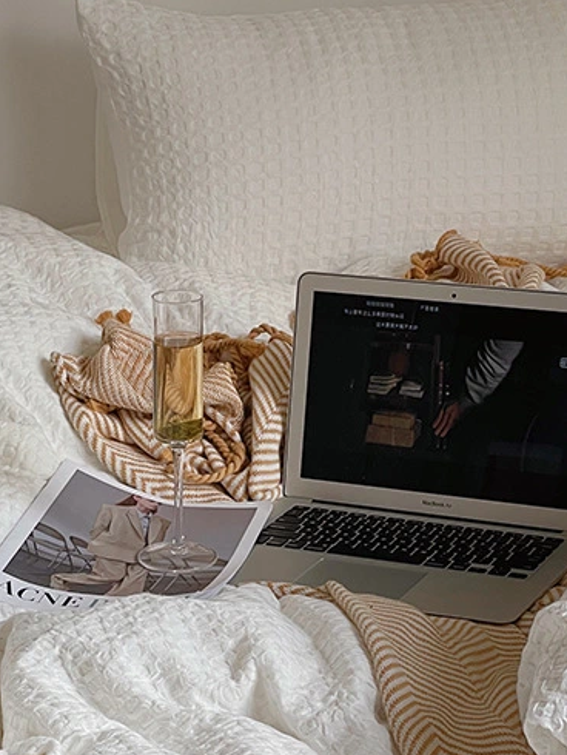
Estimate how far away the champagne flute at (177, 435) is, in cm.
135.2
